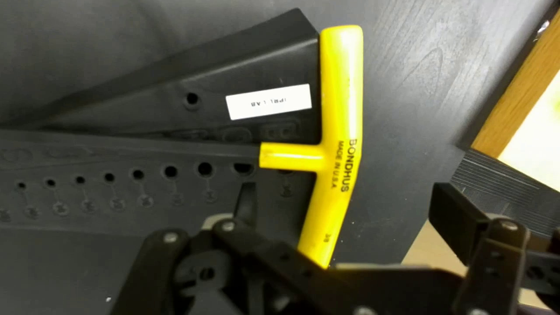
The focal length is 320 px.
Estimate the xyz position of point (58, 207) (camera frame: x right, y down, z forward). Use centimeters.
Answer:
(-12.3, 2.7, 17.8)

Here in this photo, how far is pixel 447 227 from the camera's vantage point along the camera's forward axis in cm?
14.5

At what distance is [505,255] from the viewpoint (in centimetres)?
9.2

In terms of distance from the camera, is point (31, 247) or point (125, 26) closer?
point (125, 26)

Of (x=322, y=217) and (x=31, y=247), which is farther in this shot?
(x=31, y=247)

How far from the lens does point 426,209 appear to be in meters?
0.272

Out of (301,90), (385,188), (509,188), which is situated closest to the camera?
(301,90)

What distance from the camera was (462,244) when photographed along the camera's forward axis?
133mm

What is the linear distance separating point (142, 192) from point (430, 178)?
0.700ft

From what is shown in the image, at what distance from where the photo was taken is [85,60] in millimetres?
175

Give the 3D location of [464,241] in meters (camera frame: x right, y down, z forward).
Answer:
(0.075, 0.034, 0.132)

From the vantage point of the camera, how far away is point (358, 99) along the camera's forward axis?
0.486 feet

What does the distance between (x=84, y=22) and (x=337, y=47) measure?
0.436ft

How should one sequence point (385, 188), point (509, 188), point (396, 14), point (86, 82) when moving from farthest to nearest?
point (509, 188), point (385, 188), point (396, 14), point (86, 82)

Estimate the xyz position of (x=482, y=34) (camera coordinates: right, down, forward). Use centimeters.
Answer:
(13.8, -8.5, 22.1)

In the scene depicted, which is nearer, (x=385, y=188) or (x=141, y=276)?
(x=141, y=276)

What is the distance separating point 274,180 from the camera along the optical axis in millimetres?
174

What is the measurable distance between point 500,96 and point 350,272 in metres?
0.228

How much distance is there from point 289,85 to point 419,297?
0.343ft

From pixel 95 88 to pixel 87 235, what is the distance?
0.328 feet

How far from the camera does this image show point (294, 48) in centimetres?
14.7

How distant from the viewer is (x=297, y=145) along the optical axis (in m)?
0.157

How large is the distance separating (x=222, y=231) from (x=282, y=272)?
0.035 metres
